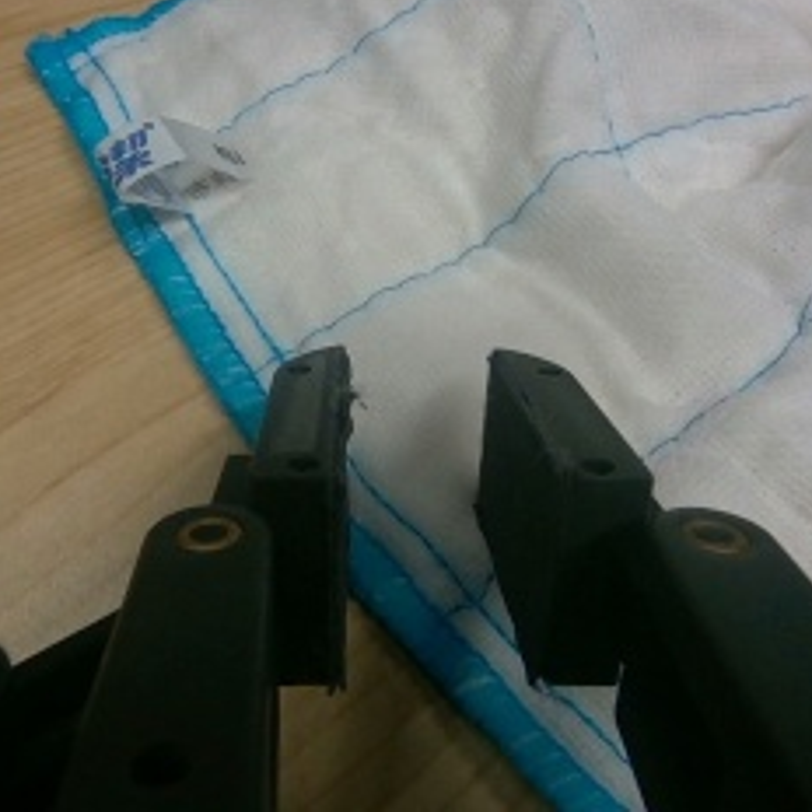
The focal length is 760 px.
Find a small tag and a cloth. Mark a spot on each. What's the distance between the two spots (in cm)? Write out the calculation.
Small tag: pixel (173, 166), depth ≈ 13.0 cm
Cloth: pixel (708, 183), depth ≈ 14.4 cm
Offset in the image plane ≈ 9.9 cm
Depth offset = 14.4 − 13.0 = 1.4 cm
Distance = √(offset in the image plane² + depth offset²) = √(9.9² + 1.4²) = 10.0 cm
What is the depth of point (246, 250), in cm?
13.3
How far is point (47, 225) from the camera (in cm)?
13.5
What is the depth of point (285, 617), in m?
0.074
